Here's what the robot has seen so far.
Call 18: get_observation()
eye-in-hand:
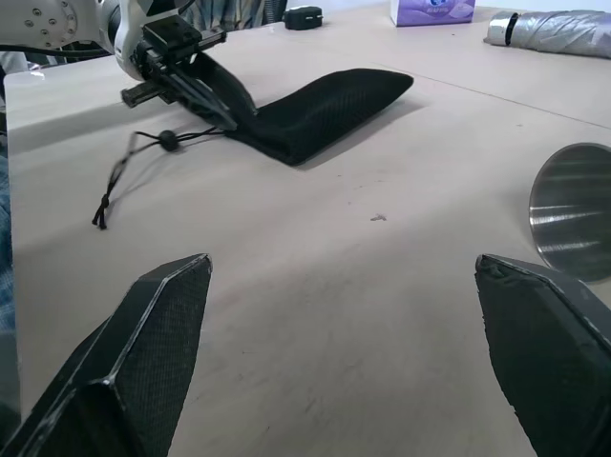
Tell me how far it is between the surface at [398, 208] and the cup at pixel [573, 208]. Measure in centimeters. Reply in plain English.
About 8.3 cm, straight-line.
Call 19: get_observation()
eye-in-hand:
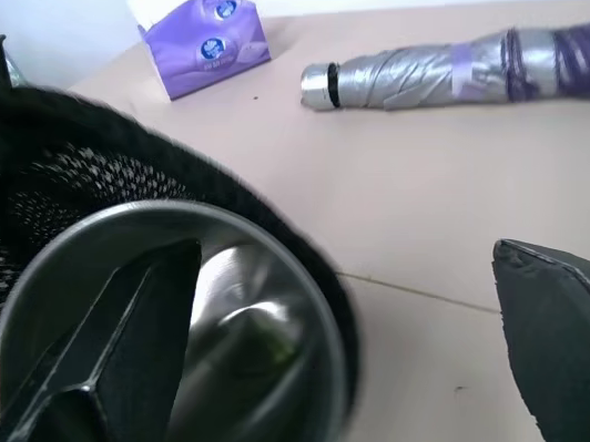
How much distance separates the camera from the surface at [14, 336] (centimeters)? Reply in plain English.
Its depth is about 9.8 cm.
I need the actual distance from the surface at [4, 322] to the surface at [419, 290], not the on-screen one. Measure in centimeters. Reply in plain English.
~17.2 cm
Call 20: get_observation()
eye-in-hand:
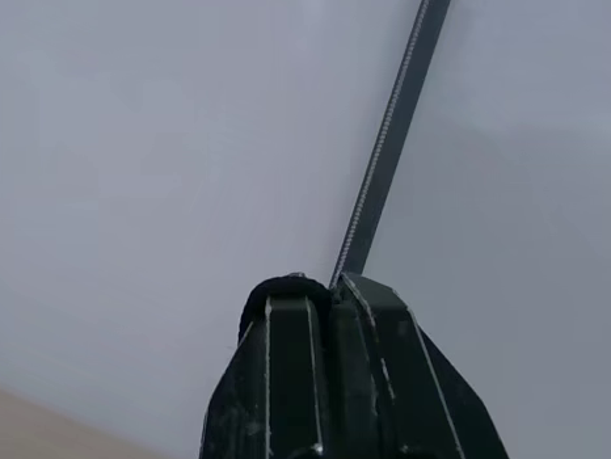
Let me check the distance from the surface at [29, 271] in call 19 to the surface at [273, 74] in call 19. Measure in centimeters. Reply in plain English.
Roughly 38.7 cm in a straight line.
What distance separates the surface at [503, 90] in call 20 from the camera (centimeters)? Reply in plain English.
64.4 cm, roughly.
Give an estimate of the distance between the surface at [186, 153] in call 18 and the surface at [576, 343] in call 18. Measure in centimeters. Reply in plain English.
Roughly 27.3 cm in a straight line.
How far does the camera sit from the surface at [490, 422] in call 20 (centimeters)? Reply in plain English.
6.4 cm or so.
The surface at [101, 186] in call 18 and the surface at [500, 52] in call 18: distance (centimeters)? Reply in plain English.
The distance is about 46.1 cm.
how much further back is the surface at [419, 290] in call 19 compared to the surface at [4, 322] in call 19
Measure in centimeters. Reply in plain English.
Around 11.6 cm deeper.
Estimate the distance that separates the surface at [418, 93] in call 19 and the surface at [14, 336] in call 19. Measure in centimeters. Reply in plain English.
Looks like 29.8 cm.
